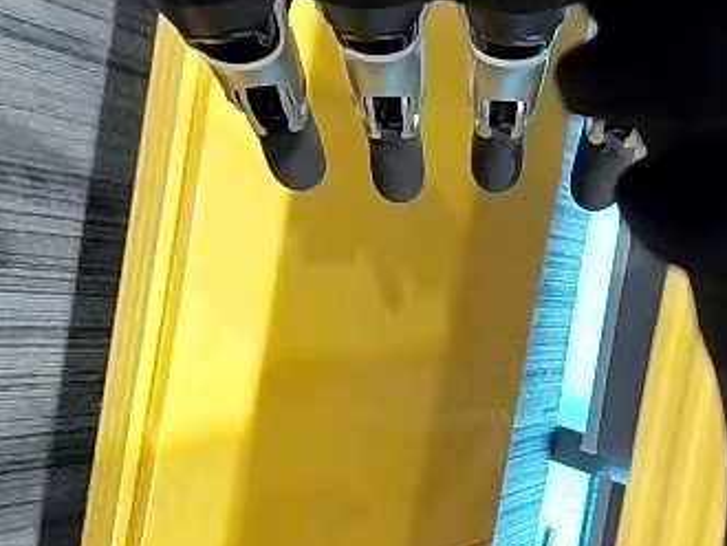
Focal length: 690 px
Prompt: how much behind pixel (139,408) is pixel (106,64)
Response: Approximately 13.8 centimetres.

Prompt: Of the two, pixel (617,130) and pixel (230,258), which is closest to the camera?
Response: Pixel (617,130), I think.

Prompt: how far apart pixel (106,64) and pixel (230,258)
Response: Best guess: 21.9 centimetres.

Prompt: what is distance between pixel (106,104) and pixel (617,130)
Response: Close to 52.7 centimetres.

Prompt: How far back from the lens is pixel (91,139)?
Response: It's 59.1 centimetres away.

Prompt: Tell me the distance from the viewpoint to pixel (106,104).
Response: It's 59.7 centimetres away.

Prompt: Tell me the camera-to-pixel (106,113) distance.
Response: Its depth is about 59.7 centimetres.

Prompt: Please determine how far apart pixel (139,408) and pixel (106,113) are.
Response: They're about 26.4 centimetres apart.

